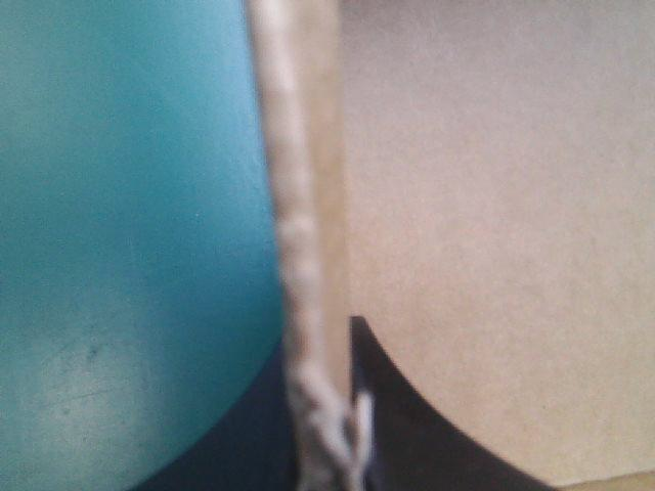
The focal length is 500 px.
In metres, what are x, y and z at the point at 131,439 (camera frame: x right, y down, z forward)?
(-0.106, 0.122, 0.283)

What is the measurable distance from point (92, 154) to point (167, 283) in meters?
0.08

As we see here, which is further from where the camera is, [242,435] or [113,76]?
[113,76]

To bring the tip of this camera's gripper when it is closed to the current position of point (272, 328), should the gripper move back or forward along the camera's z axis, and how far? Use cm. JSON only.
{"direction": "forward", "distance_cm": 16.6}

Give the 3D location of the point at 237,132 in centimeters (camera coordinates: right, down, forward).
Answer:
(-4.9, -5.0, 28.9)

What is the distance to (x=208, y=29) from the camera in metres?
0.29

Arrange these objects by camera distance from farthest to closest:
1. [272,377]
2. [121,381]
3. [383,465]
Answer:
1. [121,381]
2. [272,377]
3. [383,465]

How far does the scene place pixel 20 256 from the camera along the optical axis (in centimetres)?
28.2

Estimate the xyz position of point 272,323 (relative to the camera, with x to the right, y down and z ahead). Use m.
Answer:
(-0.029, 0.059, 0.287)

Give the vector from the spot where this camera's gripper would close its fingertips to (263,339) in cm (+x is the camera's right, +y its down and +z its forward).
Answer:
(-3.6, 3.6, 16.6)

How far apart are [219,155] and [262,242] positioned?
0.182 ft

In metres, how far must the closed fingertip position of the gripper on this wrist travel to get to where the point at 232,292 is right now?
0.17

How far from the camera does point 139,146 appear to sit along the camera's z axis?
289 millimetres

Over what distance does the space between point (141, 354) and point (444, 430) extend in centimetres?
24.8

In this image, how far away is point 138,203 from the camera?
28.7 centimetres

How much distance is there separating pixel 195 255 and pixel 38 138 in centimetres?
10.9

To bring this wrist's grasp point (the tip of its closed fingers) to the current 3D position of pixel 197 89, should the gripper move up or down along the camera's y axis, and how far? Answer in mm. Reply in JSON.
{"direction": "up", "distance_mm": 106}

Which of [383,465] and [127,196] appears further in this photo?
[127,196]

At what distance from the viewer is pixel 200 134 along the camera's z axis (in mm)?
290

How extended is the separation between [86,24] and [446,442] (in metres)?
0.30

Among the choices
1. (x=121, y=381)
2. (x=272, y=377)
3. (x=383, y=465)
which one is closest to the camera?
(x=383, y=465)

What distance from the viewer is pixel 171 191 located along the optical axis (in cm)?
28.8

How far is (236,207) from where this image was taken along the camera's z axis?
11.36 inches

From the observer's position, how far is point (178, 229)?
11.31 inches

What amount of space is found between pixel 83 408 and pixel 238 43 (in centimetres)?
22.3

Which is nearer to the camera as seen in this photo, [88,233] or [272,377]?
[272,377]

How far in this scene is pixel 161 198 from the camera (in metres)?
0.29
